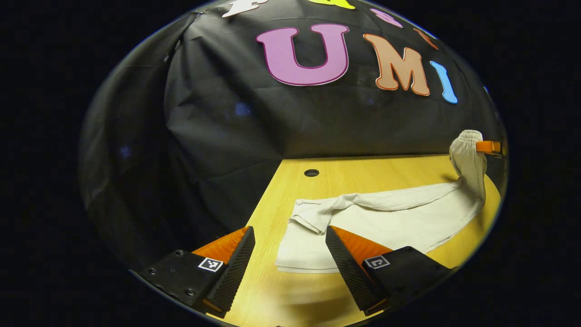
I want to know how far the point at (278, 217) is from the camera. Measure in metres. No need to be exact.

The point at (278, 217) sits about 0.32 metres away.

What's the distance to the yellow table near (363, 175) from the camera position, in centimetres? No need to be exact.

45 centimetres from the camera.

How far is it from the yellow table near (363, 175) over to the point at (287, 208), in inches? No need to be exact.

The distance is about 11 inches.

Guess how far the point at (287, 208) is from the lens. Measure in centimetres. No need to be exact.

It's roughly 35 centimetres from the lens.

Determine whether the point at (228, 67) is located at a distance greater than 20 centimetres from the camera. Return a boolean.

True

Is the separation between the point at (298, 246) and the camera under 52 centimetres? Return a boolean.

True

